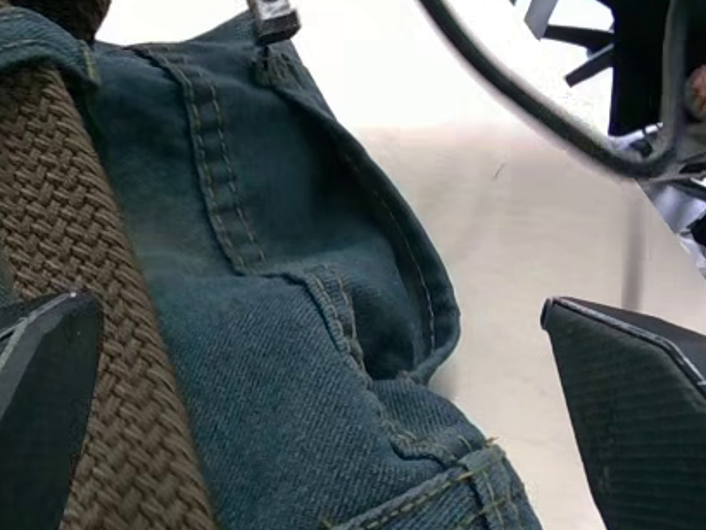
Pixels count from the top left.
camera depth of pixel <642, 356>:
3.2 in.
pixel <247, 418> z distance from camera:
5.7 in.
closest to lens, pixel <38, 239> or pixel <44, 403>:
Pixel <44, 403>.
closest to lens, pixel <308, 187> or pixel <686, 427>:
Pixel <686, 427>.
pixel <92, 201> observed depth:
6.0 in.
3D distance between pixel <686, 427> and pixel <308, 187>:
7.3 in.
